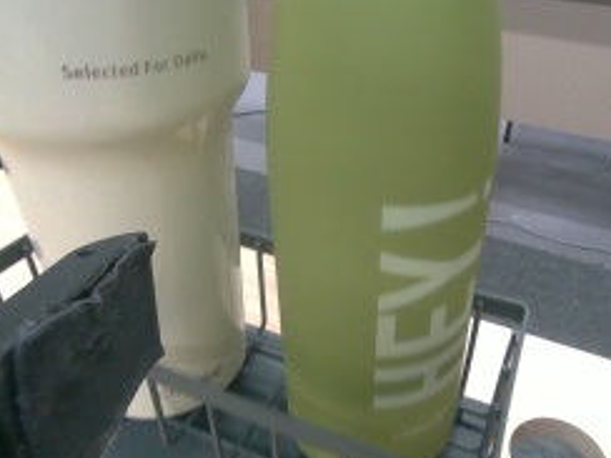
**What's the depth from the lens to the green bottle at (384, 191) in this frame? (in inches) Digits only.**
5.4

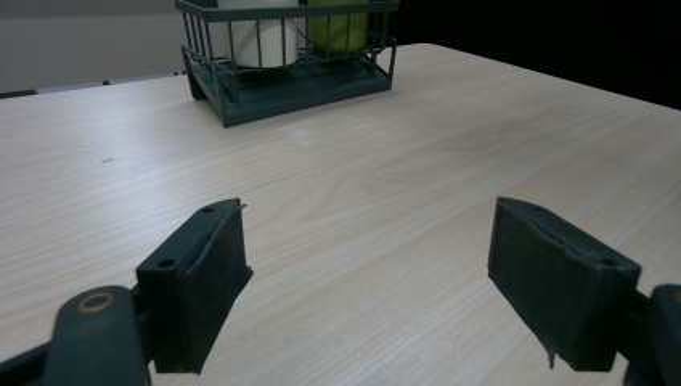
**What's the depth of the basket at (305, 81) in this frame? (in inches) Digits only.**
16.1

